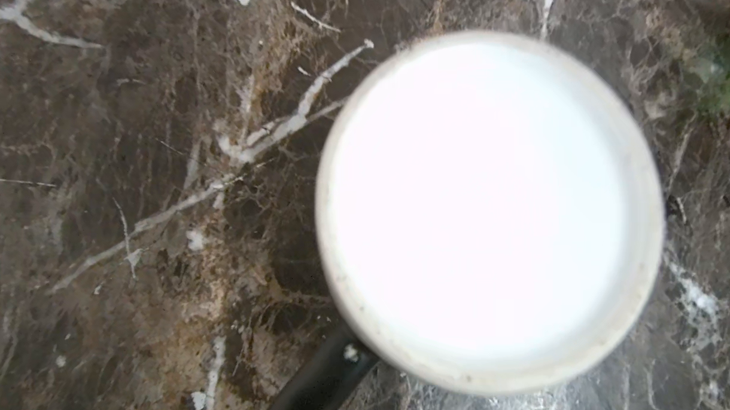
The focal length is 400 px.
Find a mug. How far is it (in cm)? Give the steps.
Pixel: (489, 196)
Opposite edges: (316, 228), (645, 302)
Span in pixels = sqrt((645 - 316)^2 + (302 - 228)^2) = 337 px
True span ≈ 7.5 cm
Distance = focal length * true span / span in pixels = 400 * 7.5 / 337 = 8.9 cm
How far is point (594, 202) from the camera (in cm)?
9.6
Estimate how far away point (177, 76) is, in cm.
18.7
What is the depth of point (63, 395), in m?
0.160
